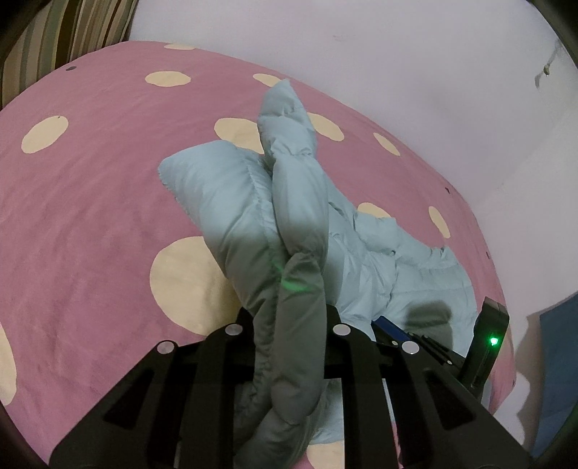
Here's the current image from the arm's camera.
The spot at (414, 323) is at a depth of 22.9 cm.
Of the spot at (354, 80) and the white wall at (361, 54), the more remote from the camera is the spot at (354, 80).
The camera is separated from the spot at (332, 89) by 63.4 cm.
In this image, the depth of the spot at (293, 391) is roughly 6.1 cm.
